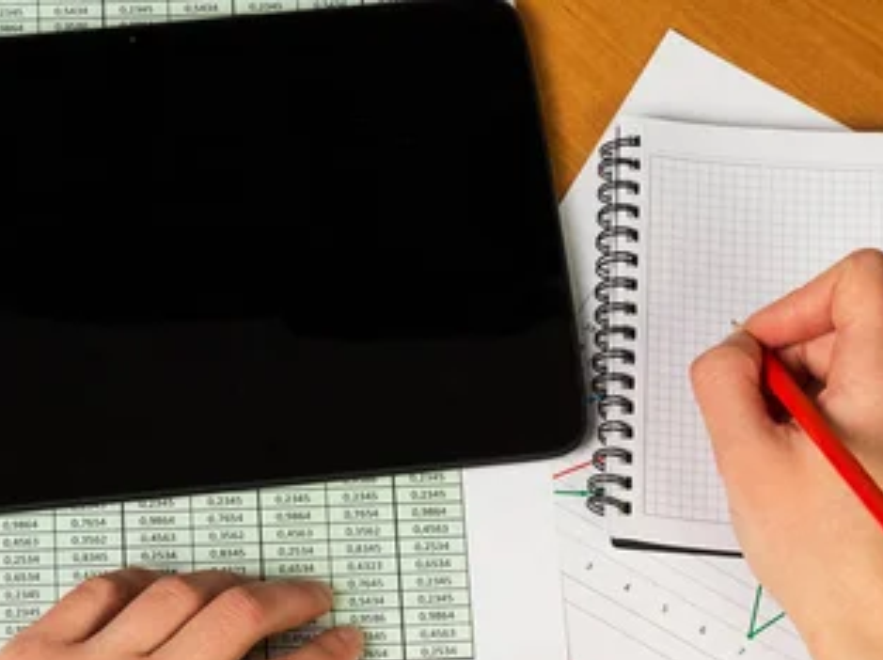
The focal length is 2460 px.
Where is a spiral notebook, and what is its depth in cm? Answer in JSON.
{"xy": [723, 272], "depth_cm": 76.8}
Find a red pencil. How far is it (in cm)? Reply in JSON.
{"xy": [853, 472], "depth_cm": 68.9}
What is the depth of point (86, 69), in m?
0.773
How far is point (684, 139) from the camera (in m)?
0.775
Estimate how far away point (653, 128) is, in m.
0.775
